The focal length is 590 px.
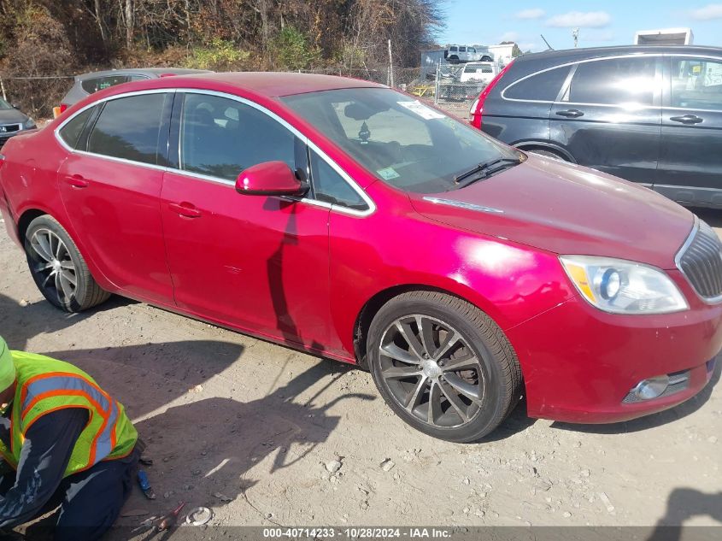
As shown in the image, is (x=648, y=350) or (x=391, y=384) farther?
(x=391, y=384)

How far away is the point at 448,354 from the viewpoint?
9.21 ft

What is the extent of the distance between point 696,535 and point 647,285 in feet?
3.26

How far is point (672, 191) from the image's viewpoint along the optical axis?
5.70 metres

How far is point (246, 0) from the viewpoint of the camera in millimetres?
26516

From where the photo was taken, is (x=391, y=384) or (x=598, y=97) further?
(x=598, y=97)

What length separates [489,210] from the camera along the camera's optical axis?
9.16ft

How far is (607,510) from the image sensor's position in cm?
246

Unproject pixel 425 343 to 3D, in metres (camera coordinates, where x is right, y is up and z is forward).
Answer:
(0.31, -0.35, 2.83)

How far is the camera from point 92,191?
152 inches

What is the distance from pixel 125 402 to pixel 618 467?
263 centimetres

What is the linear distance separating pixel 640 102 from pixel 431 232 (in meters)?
4.14

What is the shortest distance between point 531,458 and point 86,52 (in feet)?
81.2

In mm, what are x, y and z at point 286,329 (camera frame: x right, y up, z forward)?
(-418, -331, 3336)

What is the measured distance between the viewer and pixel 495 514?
97.3 inches

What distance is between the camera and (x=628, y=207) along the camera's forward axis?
9.96 ft

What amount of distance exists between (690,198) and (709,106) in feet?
2.84

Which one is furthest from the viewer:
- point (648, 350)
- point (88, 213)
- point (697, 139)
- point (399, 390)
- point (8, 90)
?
point (8, 90)

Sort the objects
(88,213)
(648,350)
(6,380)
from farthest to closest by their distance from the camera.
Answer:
(88,213) > (648,350) > (6,380)

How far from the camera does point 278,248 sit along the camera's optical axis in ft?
10.2

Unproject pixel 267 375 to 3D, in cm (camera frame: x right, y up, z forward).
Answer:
(-57, -64, 360)

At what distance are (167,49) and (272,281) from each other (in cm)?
2534

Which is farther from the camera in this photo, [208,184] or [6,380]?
[208,184]
